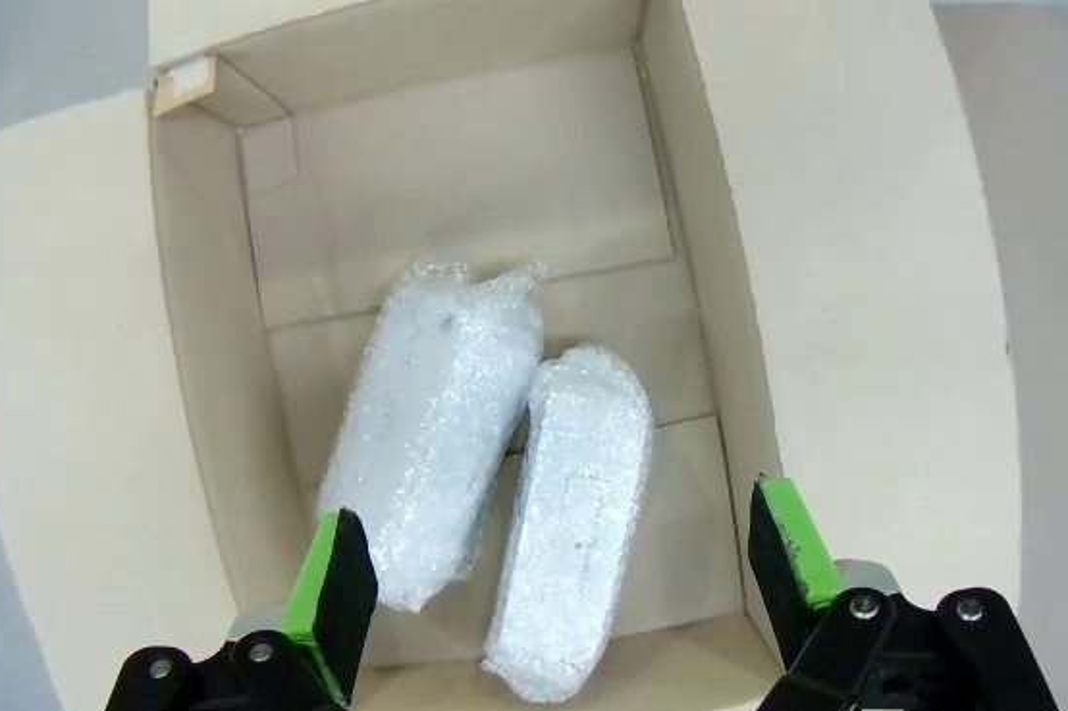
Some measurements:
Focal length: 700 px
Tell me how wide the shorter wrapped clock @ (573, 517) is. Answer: About 55 millimetres.
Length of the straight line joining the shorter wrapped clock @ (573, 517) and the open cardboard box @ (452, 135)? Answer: About 217 millimetres.
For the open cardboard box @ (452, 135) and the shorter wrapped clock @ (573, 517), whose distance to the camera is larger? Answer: The open cardboard box.
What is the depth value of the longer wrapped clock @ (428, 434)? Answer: About 306 millimetres.
